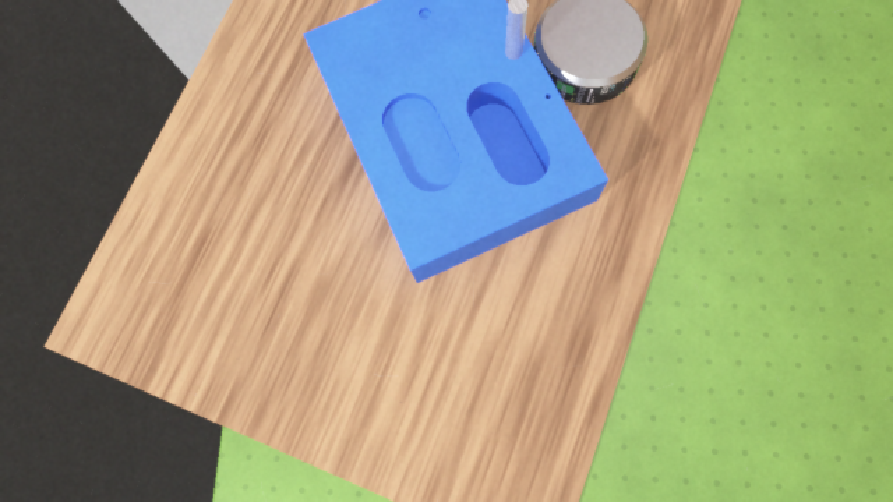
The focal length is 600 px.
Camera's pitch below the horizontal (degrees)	75
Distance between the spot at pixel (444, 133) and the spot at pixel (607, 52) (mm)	138
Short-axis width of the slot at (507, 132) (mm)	39
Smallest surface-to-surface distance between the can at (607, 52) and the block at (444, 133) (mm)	5
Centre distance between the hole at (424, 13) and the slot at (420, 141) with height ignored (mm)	106
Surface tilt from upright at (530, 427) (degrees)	90
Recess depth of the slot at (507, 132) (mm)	33
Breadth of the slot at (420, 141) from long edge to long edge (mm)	40
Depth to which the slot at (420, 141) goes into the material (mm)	7
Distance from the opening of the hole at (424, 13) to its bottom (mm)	3
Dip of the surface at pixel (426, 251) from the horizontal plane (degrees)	0
